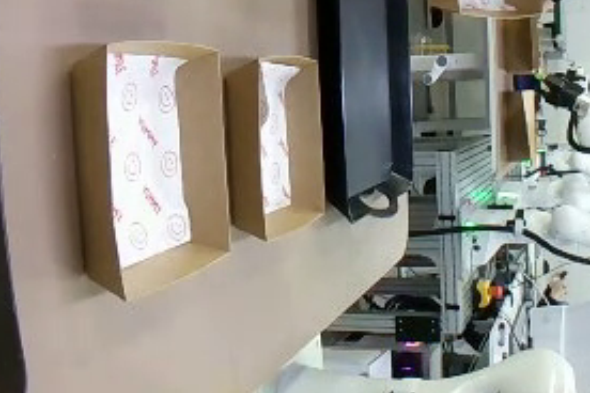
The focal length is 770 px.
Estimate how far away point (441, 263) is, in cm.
255.7
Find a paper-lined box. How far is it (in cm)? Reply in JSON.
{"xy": [146, 95], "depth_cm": 48.5}
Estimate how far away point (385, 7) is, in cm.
98.8
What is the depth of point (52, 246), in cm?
39.7
